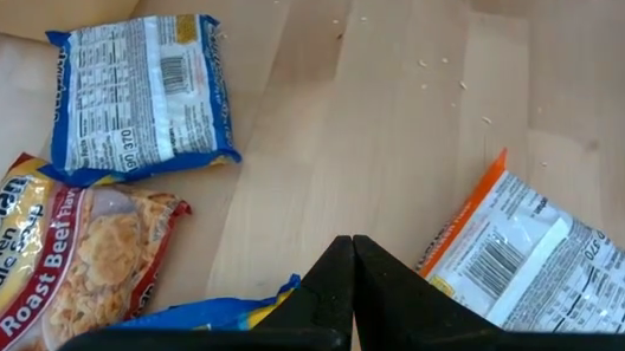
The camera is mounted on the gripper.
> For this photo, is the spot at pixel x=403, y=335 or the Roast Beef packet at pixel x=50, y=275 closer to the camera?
The spot at pixel x=403, y=335 is nearer.
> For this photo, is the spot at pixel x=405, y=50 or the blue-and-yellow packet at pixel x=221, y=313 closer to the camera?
The blue-and-yellow packet at pixel x=221, y=313 is nearer.
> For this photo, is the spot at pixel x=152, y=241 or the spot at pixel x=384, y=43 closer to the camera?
The spot at pixel x=152, y=241 is nearer.
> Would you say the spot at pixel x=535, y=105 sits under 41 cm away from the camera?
yep
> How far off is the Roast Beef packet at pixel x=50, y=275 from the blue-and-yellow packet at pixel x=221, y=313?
Close to 9.3 cm.
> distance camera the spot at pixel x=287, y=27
30.2 cm from the camera.
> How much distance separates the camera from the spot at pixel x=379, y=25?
It's 30.1 cm away.
